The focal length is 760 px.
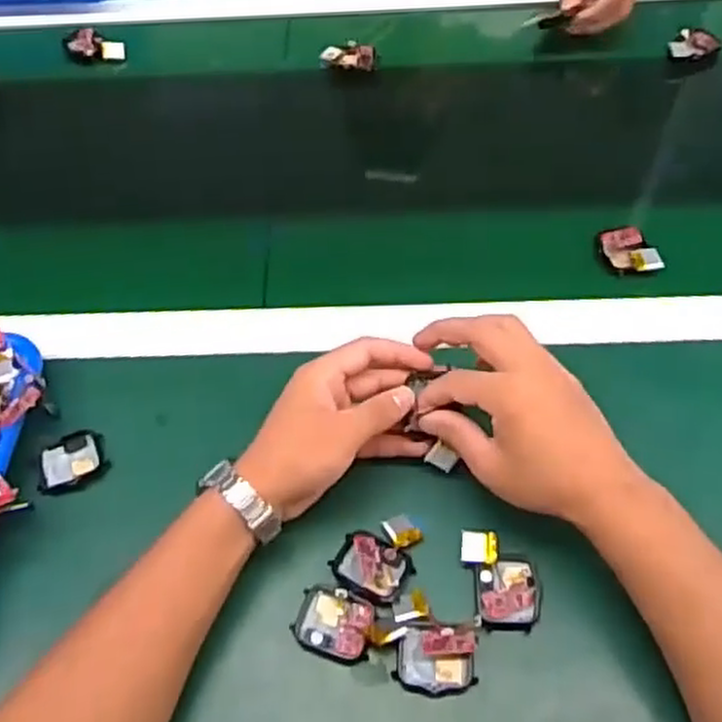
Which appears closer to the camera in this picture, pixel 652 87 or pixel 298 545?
pixel 298 545

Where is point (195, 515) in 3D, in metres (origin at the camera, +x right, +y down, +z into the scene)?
(-0.094, 0.088, 0.435)

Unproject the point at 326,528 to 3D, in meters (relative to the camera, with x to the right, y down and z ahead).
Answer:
(-0.022, 0.106, 0.484)

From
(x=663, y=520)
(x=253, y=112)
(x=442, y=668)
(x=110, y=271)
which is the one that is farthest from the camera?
(x=253, y=112)

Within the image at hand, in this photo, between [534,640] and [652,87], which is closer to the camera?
[534,640]

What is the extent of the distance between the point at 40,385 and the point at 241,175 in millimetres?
390

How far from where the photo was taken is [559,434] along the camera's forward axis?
0.419m

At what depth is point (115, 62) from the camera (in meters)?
0.772

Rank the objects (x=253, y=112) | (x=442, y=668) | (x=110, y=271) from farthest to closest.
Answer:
(x=253, y=112)
(x=110, y=271)
(x=442, y=668)

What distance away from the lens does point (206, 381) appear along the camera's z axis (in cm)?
58.5

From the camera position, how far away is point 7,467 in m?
0.497

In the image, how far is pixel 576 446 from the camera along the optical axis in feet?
1.370

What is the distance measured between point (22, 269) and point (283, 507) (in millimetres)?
390

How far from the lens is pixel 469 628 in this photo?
44.4cm

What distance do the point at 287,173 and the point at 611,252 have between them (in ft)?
1.282

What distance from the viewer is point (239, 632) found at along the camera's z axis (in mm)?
447

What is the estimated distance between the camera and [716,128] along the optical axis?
967 millimetres

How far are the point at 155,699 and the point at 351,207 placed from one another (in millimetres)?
588

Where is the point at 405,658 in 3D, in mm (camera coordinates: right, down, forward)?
(26, 173, 444)

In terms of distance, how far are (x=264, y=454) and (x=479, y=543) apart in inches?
5.60

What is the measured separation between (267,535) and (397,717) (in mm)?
126

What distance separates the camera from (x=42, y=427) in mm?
529

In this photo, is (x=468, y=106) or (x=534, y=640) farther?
(x=468, y=106)
